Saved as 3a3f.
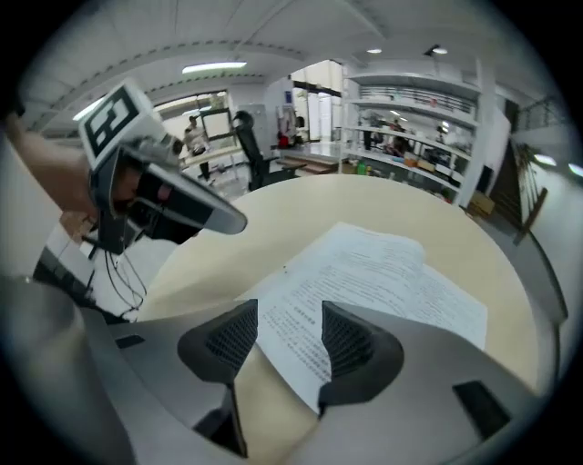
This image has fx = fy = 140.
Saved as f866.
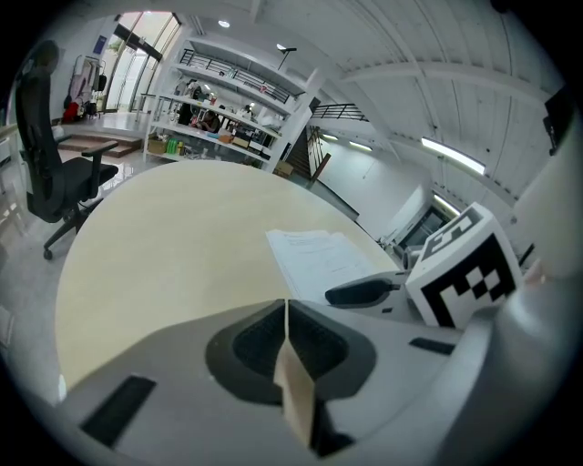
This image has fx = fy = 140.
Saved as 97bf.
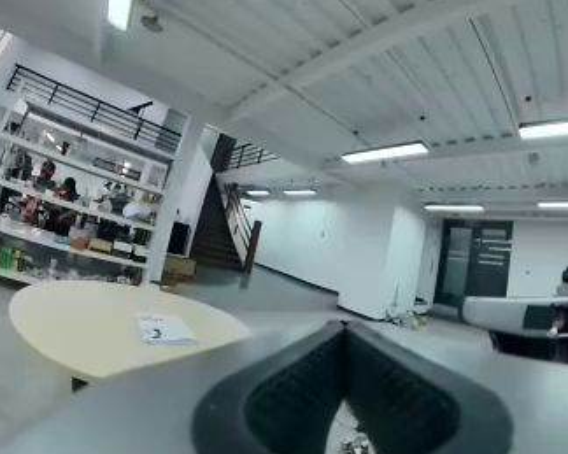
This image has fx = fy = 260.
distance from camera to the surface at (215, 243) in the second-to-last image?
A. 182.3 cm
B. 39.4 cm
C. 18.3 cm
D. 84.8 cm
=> C
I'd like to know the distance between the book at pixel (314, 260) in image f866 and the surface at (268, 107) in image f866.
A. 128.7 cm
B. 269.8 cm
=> B
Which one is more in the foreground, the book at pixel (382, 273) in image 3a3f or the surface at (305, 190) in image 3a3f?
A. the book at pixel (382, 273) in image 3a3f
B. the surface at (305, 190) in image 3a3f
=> A
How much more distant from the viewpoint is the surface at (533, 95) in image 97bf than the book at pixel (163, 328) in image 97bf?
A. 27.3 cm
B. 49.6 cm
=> B
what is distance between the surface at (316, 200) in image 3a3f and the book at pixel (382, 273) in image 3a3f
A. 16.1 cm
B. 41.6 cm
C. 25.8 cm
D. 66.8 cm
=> C
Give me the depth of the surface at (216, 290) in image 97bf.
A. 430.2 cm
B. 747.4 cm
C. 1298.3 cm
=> A
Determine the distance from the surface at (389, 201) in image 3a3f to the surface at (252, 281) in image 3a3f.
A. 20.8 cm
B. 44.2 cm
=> B
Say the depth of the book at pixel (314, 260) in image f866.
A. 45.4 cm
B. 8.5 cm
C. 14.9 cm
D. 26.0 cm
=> D
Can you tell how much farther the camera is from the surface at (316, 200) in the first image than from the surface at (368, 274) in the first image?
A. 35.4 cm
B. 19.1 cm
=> B
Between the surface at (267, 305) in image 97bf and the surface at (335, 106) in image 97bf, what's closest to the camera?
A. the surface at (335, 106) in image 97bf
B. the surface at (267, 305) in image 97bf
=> A
